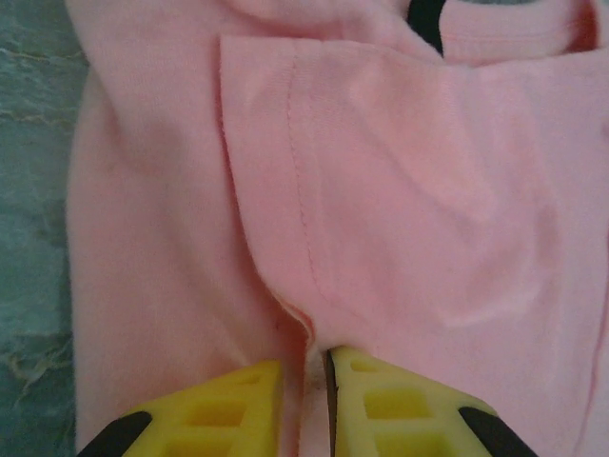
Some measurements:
| depth reading for pixel <513, 419> | 13.1 cm |
| pixel <189, 232> range from camera | 8.8 cm |
| sensor-to-pink t-shirt at pixel <400, 209> distance | 10.9 cm |
| distance camera to pixel <218, 109> | 9.0 cm |
| pixel <38, 238> to the pink t-shirt at pixel <400, 209> straight line | 9.1 cm |
| distance from pixel <218, 109> to pixel <513, 419> | 14.1 cm |
| pixel <357, 161> camera range | 10.3 cm |
| measured depth of pixel <38, 238> | 8.1 cm |
